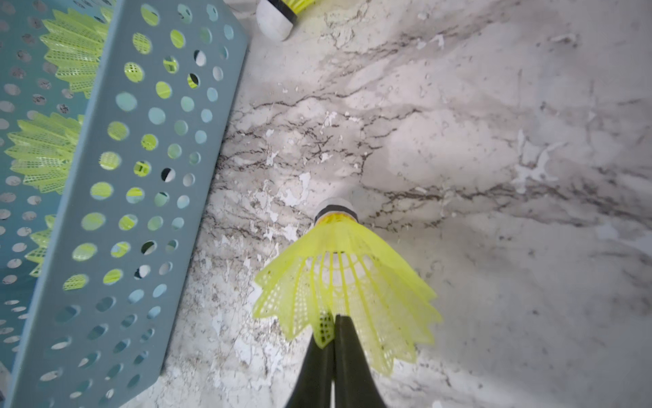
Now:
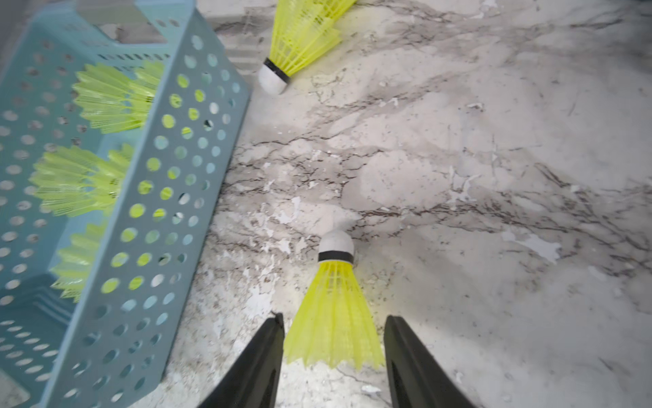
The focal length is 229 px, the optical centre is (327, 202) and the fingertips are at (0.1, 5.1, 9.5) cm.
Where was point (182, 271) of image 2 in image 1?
[174, 260]
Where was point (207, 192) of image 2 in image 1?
[199, 166]
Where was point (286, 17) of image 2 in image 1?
out of view
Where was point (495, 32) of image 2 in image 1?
out of view
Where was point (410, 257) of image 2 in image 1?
[454, 255]
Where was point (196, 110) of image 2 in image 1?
[174, 59]
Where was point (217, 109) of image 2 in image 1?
[204, 60]
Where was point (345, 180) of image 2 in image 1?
[367, 151]
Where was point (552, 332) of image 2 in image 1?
out of view
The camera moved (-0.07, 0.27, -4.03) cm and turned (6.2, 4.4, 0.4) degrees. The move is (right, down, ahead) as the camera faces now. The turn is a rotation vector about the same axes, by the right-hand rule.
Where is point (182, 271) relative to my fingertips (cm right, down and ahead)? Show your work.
Same point in image 1: (174, 260)
Lens distortion: small
Without the rotation = (174, 260) rotated by (-6.2, -4.4, -0.4) degrees = (141, 293)
Shift in x = 141 - 182 = -41 px
Pixels from centre = 141 - 327 = -186 px
Depth = (focal length × move right - pixels from centre × move ahead) / shift = (229 × (-0.07) - (-186) × (-4.03)) / (-41) = (-16.03 - 749.58) / (-41) = -765.61 / (-41) = 18.7 cm
Right of the camera ≈ -11.9 cm
Down from the camera ≈ 5.3 cm
From the fingertips = (right, down, depth) - fingertips = (-11.9, 5.3, 18.7) - (0.1, 5.1, 9.5) = (-12.0, 0.2, 9.2) cm
Would the fingertips close on that exact spot? no
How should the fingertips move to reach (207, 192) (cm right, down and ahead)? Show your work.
Same point in image 1: (199, 166)
Lens distortion: small
Without the rotation = (199, 166) rotated by (-6.2, -4.4, -0.4) degrees = (176, 191)
Shift in x = 176 - 207 = -31 px
Pixels from centre = 176 - 327 = -151 px
Depth = (focal length × move right - pixels from centre × move ahead) / shift = (229 × (-0.07) - (-151) × (-4.03)) / (-31) = (-16.03 - 608.53) / (-31) = -624.56 / (-31) = 20.1 cm
Right of the camera = (x - centre x) × depth / focal length = (207 - 327) × 20.1 / 229 = -10.5 cm
Down from the camera = (y - centre y) × depth / focal length = (192 - 202) × 20.1 / 229 = -0.9 cm
From the fingertips = (right, down, depth) - fingertips = (-10.5, -0.9, 20.1) - (0.1, 5.1, 9.5) = (-10.6, -6.0, 10.6) cm
Would the fingertips close on that exact spot? no
